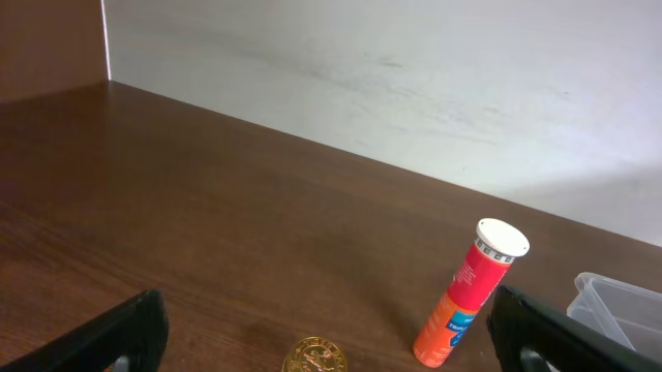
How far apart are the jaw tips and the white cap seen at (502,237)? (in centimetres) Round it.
16 cm
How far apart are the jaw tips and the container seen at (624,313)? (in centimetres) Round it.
31 cm
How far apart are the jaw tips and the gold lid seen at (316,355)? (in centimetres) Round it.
19 cm
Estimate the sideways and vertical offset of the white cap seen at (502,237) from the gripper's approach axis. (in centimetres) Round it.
right: 11 cm and down: 5 cm
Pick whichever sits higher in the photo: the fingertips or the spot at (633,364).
the fingertips
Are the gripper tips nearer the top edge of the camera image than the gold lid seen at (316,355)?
yes
